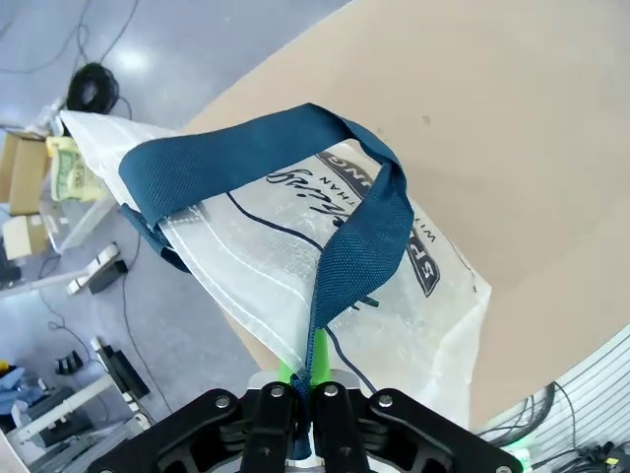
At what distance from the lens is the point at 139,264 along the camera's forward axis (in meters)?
1.428

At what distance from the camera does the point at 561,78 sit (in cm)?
34.9

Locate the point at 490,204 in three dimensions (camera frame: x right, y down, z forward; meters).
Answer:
(0.228, -0.049, 0.403)

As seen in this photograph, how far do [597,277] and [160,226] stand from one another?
52.3cm

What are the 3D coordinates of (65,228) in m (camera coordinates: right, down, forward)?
(-1.123, -0.074, 1.392)

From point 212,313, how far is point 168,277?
240mm

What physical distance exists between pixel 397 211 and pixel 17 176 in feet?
5.609

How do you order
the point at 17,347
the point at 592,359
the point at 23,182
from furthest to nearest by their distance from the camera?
the point at 17,347 → the point at 23,182 → the point at 592,359

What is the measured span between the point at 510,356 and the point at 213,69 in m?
1.321

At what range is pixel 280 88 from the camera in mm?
436

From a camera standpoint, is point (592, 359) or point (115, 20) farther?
point (115, 20)

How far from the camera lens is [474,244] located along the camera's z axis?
1.360 ft

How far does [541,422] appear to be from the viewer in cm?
54.7

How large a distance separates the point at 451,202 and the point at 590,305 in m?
0.261

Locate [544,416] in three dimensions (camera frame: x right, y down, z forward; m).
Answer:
(0.475, 0.345, 0.545)

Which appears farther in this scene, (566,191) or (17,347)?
(17,347)

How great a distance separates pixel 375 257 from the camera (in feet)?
0.556

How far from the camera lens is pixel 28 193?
1265mm

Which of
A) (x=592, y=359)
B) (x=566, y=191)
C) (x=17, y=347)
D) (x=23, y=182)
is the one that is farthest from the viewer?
(x=17, y=347)

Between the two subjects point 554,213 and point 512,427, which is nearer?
point 554,213

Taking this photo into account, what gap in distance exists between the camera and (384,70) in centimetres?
40.9

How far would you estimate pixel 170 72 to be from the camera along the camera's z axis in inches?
49.83

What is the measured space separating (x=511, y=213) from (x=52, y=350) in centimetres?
220.2
